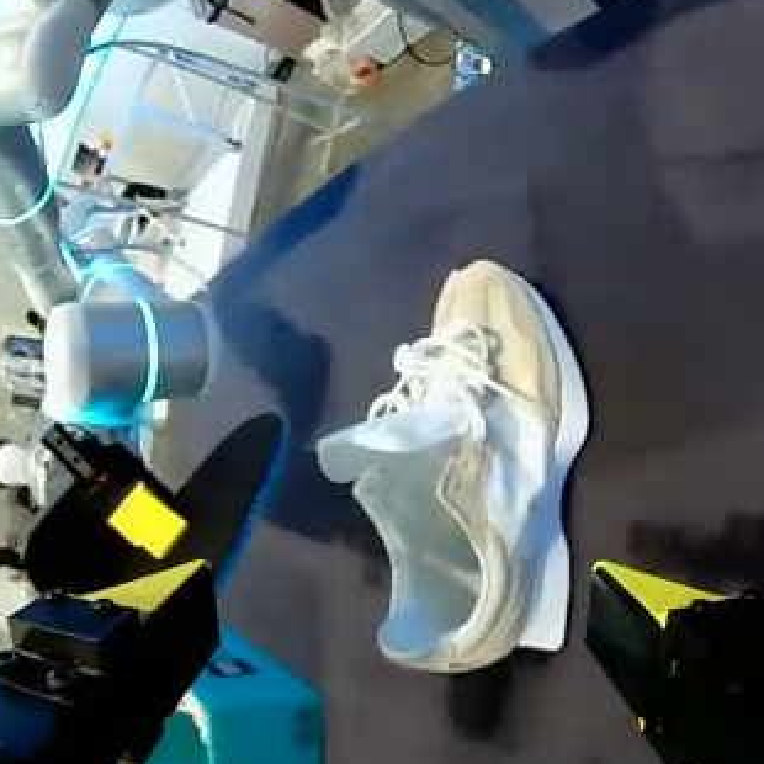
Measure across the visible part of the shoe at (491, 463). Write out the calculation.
Real span ~ 15.6 cm
Endpoints: (361, 505), (588, 432)
Apparent span = sqrt((588 - 361)**2 + (505 - 432)**2) = 238 px
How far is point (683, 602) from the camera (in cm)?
8.0
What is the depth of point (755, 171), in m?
0.26
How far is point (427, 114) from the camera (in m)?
0.54
